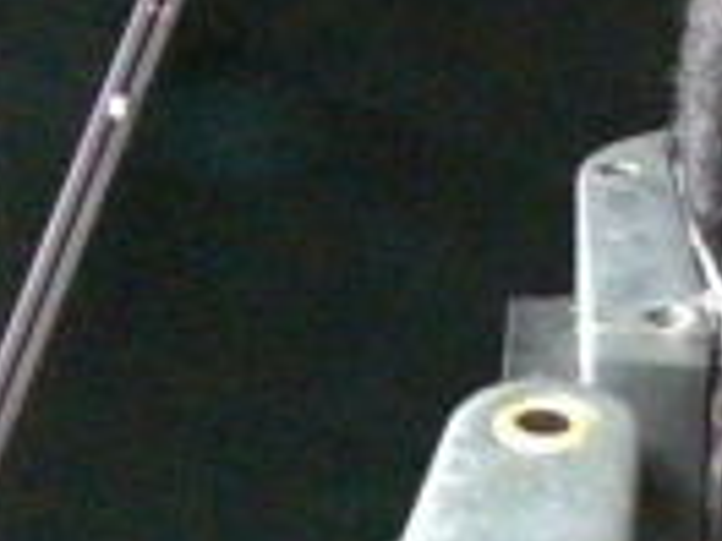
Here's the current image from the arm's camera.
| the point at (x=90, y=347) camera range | 1.4 m. |
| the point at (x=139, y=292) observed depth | 1.3 m. |
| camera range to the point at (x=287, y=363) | 1.4 m. |
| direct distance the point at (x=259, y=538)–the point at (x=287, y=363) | 0.2 m. |
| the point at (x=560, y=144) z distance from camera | 1.3 m. |
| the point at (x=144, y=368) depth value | 1.4 m. |
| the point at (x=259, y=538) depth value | 1.5 m. |
